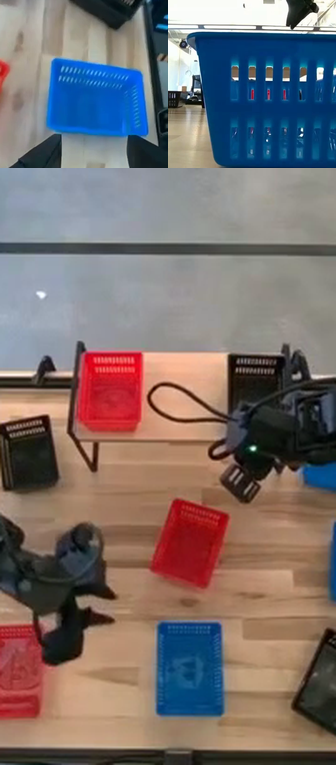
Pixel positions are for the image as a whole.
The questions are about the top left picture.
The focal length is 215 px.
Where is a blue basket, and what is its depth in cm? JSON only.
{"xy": [96, 106], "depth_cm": 39.1}
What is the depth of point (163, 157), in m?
0.079
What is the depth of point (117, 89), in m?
0.407
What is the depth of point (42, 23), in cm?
43.6
